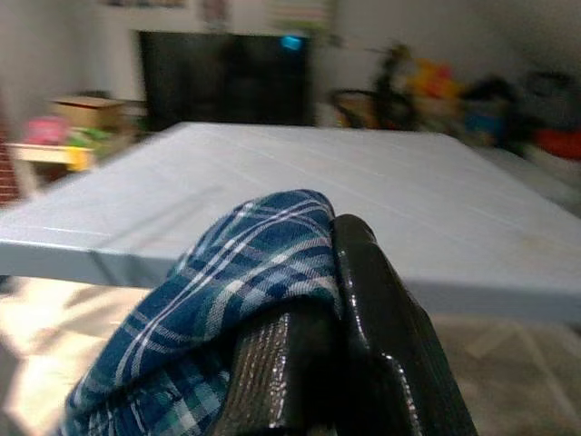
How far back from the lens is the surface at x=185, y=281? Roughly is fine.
Approximately 7 centimeters.

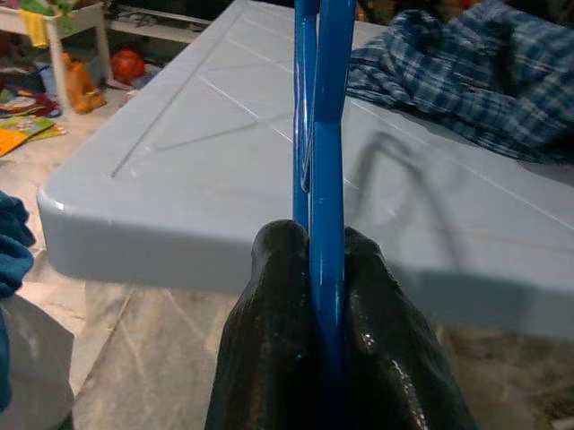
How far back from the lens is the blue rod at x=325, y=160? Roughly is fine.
Approximately 8 centimeters.

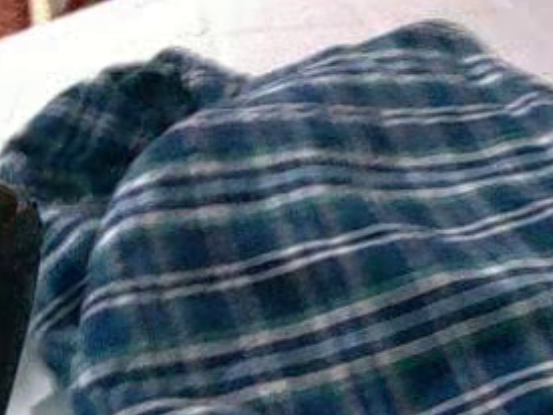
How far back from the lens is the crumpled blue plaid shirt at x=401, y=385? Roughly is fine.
Approximately 18 centimeters.

